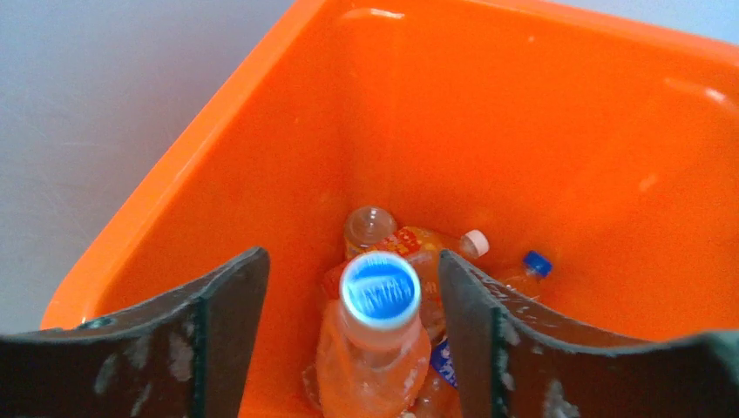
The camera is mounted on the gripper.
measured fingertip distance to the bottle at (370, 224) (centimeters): 29
